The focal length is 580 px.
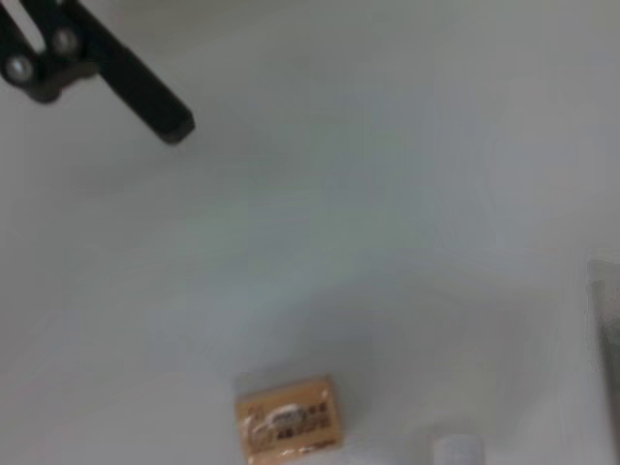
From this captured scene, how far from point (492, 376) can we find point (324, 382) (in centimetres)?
5.9

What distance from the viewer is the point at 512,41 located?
8.50 inches

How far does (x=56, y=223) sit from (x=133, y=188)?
0.029 m

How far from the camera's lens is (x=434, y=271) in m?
0.206

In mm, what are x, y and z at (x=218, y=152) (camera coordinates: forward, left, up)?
(209, 35, 29)

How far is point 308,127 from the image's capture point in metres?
0.211

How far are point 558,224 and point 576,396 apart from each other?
0.195ft

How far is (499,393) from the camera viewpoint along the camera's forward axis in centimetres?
20.1

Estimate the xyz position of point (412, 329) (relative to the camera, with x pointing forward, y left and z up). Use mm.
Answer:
(203, -33, -33)

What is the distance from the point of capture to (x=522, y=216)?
0.684ft

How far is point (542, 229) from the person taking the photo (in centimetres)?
20.8

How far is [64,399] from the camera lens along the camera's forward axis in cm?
19.9

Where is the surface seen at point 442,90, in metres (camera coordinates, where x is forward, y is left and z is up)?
(0.213, -0.045, 0.052)

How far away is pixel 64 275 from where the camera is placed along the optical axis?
203 mm

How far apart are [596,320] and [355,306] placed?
0.274ft

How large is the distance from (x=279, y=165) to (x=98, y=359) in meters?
0.091

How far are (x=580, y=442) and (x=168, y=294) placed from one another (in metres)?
0.149

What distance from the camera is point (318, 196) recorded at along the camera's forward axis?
0.208 metres
